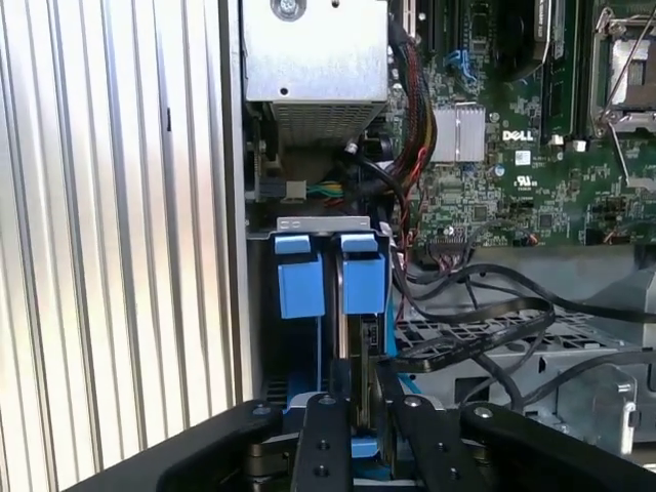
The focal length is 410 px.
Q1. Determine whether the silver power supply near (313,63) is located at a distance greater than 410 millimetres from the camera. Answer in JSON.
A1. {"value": false}

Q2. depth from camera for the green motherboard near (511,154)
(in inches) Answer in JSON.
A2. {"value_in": 13.3}

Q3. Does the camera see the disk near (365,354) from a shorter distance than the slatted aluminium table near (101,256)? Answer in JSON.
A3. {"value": true}

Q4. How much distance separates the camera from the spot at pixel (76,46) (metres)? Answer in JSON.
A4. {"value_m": 0.308}

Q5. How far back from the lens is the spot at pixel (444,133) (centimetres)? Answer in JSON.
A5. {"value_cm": 32.4}

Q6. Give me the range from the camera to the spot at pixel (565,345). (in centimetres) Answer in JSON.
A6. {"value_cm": 28.3}

